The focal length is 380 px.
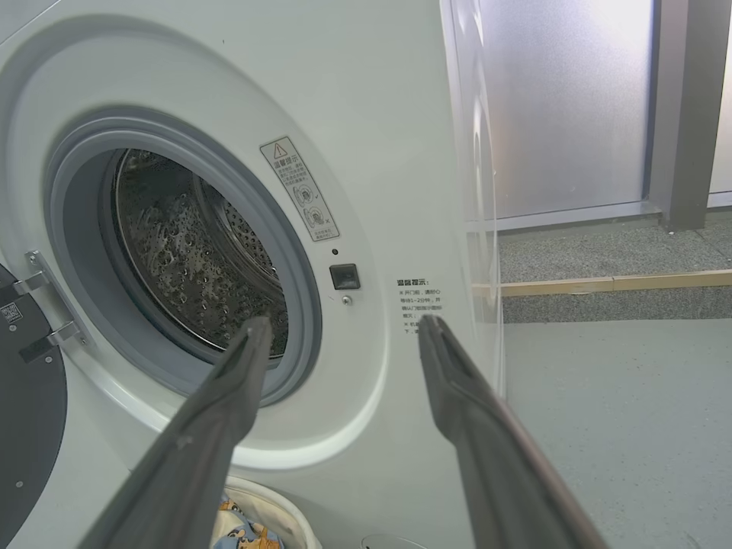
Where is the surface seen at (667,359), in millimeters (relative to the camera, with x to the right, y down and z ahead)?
(614, 174, 781)

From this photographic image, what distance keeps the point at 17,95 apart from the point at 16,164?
0.080 meters

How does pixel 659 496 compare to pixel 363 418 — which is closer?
pixel 363 418

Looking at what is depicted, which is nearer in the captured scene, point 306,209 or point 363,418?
point 306,209

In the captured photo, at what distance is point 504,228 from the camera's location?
45.00 inches

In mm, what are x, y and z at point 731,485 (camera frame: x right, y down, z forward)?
(534, 308, 545)

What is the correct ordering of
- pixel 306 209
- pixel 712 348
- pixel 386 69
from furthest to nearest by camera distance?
pixel 712 348 > pixel 306 209 > pixel 386 69

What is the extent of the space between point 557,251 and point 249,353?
107.5 cm

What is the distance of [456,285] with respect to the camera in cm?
26.1

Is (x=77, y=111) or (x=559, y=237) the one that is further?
(x=559, y=237)

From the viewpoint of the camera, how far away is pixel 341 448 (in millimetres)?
385

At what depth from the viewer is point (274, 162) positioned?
0.275 meters

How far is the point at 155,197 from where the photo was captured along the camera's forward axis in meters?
0.616

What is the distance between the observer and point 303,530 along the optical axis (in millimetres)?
403

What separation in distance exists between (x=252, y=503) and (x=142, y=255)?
1.187ft

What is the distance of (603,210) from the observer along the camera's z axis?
110.0cm

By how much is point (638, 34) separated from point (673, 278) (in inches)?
24.26

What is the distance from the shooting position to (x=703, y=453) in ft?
1.964

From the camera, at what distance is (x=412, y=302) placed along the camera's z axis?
0.276m

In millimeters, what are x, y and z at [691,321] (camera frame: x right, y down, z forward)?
(731, 106, 862)

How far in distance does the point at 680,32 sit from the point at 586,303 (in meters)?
0.646

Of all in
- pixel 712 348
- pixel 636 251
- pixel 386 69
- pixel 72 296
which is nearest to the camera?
pixel 386 69

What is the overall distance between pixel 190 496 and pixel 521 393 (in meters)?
0.816
